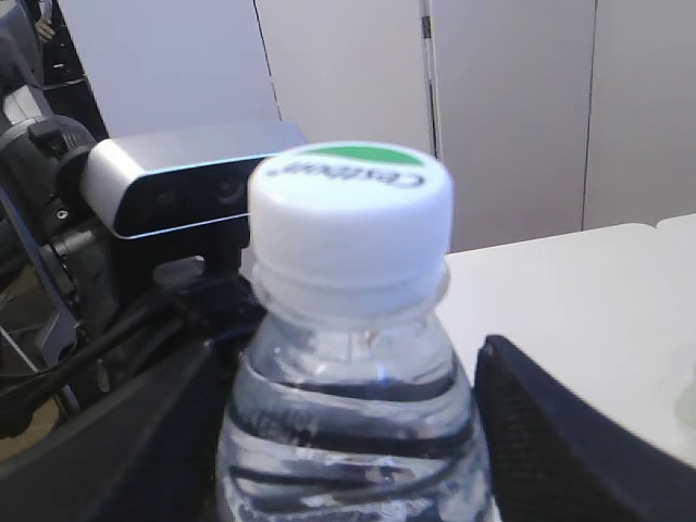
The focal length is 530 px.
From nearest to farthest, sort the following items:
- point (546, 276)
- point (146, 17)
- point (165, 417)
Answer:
point (165, 417) → point (546, 276) → point (146, 17)

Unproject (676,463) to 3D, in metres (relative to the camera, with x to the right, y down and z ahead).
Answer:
(0.043, 0.030, 0.071)

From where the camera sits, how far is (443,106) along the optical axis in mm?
1343

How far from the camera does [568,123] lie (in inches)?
55.84

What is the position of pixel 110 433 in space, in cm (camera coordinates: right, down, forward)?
(-3.6, 2.9, 8.0)

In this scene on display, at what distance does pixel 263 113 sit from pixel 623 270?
3.139 feet

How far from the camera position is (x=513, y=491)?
97 millimetres

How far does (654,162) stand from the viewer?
4.522 ft

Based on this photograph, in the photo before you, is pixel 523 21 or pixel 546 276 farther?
pixel 523 21

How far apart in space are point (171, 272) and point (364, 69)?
120.6 centimetres

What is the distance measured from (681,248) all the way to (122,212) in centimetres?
79.0

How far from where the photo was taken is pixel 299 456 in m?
0.09

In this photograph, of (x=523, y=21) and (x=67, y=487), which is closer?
(x=67, y=487)

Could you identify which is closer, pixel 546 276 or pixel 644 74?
pixel 546 276

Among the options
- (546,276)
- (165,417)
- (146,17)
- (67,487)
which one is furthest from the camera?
(146,17)

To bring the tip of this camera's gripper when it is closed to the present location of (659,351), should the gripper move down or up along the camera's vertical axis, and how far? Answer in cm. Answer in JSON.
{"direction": "down", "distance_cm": 9.6}

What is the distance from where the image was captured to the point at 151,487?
8.0 cm

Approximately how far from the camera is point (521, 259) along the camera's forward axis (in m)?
0.79

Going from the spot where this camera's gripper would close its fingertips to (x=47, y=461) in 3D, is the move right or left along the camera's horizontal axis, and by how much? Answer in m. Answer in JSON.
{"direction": "left", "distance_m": 0.040}

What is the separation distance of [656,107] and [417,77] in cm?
58.9

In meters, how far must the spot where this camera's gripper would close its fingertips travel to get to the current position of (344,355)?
0.03

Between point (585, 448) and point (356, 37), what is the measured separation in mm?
1310

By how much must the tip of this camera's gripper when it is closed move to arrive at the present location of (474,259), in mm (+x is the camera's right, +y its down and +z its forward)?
(190, 2, 692)

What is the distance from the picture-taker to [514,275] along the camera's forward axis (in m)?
0.76

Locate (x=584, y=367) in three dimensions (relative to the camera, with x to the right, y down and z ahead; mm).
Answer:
(259, 139, 594)

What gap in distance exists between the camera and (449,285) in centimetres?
76.7

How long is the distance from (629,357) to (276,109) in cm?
104.0
